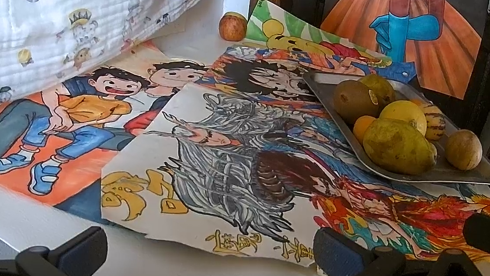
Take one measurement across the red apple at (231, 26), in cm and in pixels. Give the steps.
Physical span ≈ 6.2 cm
Endpoints: (218, 26), (246, 26)
Span in the image = 246 − 218 = 28 px
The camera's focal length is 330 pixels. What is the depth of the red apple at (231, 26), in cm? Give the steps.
Depth = focal length × physical span / span in the image = 330 × 6.2 / 28 = 73.1 cm
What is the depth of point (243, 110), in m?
0.356
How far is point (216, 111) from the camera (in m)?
0.342
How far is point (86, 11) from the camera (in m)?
0.316
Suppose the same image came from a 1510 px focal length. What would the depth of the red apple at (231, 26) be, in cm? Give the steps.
Depth = focal length × physical span / span in the image = 1510 × 6.2 / 28 = 334.4 cm
